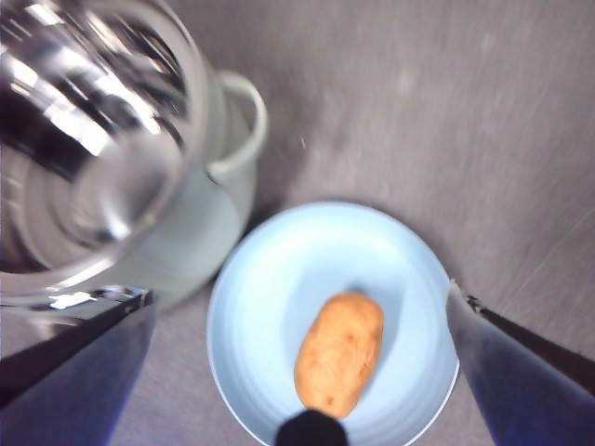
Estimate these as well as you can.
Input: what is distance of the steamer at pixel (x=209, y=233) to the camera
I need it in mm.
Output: Looks like 316 millimeters.
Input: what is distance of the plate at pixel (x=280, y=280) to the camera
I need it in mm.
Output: Looks like 370 millimeters.
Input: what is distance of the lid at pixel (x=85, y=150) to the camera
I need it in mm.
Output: Looks like 398 millimeters.
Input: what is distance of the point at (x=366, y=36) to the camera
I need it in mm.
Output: Looks like 440 millimeters.
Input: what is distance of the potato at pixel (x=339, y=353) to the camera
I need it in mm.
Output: Looks like 295 millimeters.
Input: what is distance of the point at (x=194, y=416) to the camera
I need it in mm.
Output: Looks like 348 millimeters.
